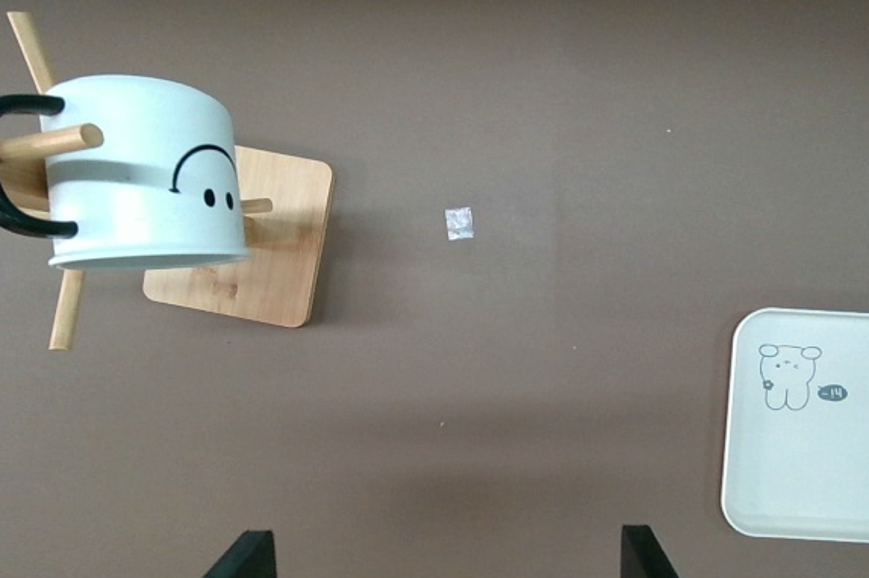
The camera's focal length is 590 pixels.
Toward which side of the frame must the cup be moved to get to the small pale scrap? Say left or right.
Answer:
right
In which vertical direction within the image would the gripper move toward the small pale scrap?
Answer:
up
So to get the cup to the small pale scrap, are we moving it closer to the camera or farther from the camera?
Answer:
farther
